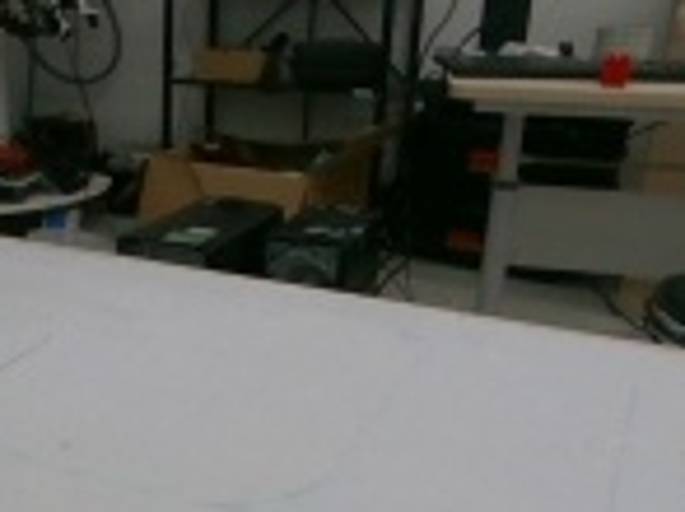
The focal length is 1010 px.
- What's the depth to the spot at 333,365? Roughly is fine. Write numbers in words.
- Three hundred seventy-two millimetres.
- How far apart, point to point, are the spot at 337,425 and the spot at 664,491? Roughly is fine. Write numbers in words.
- Ninety millimetres.
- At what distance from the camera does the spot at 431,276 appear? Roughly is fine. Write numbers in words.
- Two thousand six hundred seventeen millimetres.
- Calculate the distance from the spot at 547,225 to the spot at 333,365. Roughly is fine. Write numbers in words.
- One thousand five hundred fifty-four millimetres.
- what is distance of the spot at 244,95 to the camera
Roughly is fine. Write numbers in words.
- Three thousand eighty-one millimetres.
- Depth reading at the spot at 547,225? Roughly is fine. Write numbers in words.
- One thousand eight hundred eighty-five millimetres.
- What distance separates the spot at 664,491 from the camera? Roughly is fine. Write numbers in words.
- Two hundred ninety-seven millimetres.
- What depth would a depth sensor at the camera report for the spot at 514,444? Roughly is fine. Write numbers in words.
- Three hundred nineteen millimetres.
